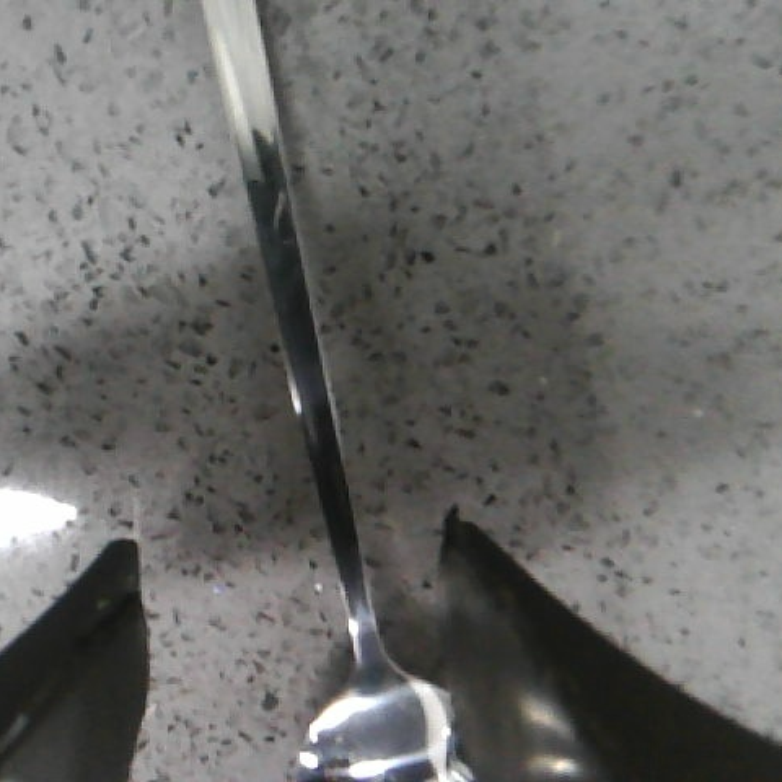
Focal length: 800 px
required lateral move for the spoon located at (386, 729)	right
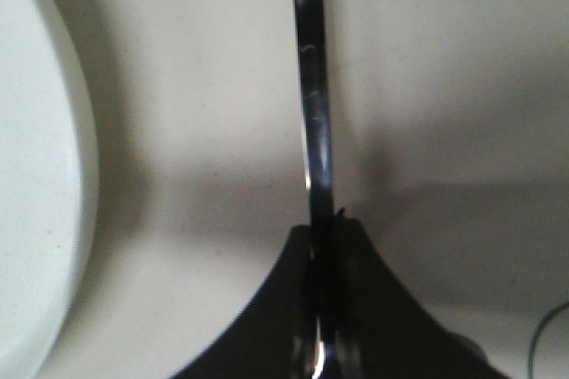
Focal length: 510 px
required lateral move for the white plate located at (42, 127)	left
